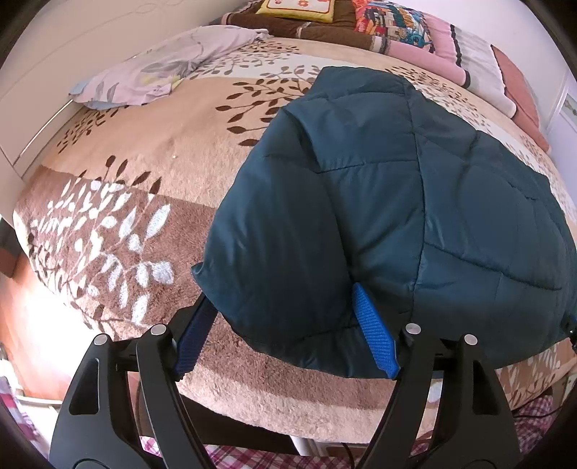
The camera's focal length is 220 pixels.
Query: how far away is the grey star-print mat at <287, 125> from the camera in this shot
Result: Grey star-print mat not found.
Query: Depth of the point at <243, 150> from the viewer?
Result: About 238mm.
